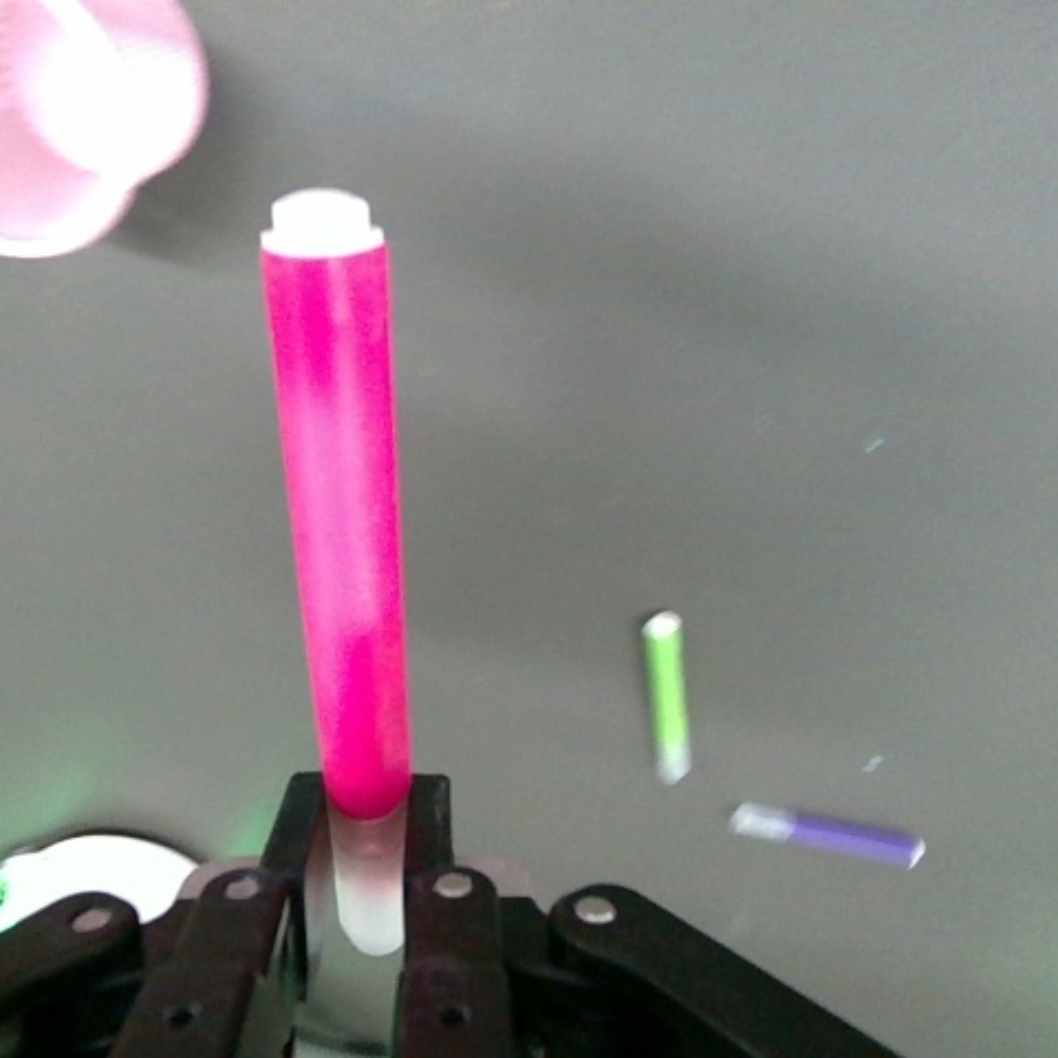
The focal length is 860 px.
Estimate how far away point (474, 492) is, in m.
0.45
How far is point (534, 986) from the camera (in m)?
0.11
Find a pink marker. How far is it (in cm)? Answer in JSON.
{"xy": [336, 532], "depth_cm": 12.2}
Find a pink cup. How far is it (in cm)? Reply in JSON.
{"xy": [25, 113], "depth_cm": 34.5}
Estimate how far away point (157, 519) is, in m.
0.47
